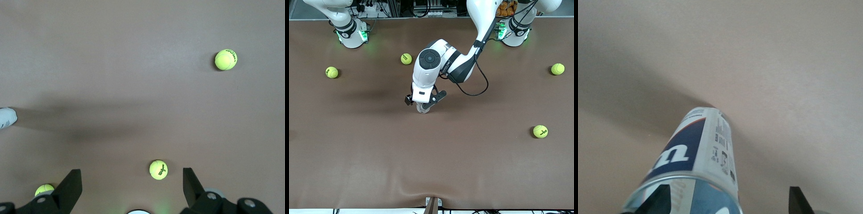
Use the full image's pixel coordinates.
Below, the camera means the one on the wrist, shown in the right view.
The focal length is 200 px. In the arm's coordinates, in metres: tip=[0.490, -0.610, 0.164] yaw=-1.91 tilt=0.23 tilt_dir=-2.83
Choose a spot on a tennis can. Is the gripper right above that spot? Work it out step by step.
Tennis can: pixel (697, 160)
Where the gripper would land: (730, 197)
Error right in the picture ≈ -0.024 m
Error up in the picture ≈ 0.034 m
Picture right, in the arm's axes = (cos(yaw), sin(yaw)) = (cos(-1.91), sin(-1.91)) = (-0.333, -0.943)
Picture up, in the arm's axes = (-sin(yaw), cos(yaw)) = (0.943, -0.333)
Move = error right × picture right + error up × picture up = -0.024 × (-0.333, -0.943) + 0.034 × (0.943, -0.333) = (0.040, 0.011) m
Target = tip + move = (0.490, -0.610) + (0.040, 0.011) = (0.530, -0.599) m
Length of the move = √(0.040² + 0.011²) = 0.041 m
Lined up (within 0.02 m)? 0.041 ≥ 0.02, so no
